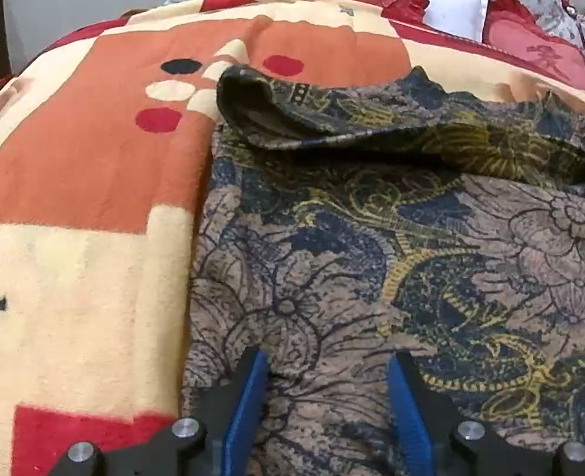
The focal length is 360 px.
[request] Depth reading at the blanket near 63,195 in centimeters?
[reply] 15.5 cm
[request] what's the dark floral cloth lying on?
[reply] an orange, cream and red patterned blanket
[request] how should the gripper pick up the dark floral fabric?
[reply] pinch a raised fold gently
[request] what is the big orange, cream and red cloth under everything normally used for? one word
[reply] bedding
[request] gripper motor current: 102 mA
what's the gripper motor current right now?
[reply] 102 mA
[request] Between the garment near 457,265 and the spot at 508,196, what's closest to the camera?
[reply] The garment near 457,265
